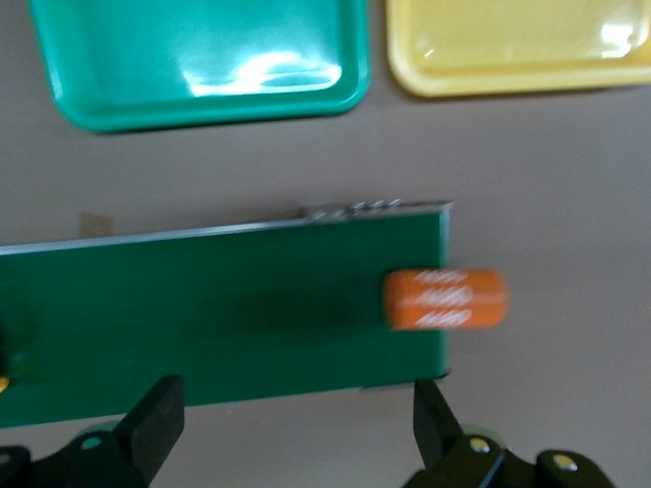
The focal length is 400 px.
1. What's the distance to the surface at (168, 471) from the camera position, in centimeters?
Approximately 43.0 centimeters.
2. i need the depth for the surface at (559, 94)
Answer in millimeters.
Approximately 359 millimeters.
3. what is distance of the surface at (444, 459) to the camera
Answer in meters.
Approximately 0.101 meters.
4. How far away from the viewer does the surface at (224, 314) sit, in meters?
Approximately 0.314 meters.
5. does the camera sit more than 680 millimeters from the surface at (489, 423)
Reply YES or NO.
NO.
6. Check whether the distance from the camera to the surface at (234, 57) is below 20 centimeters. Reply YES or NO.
NO.
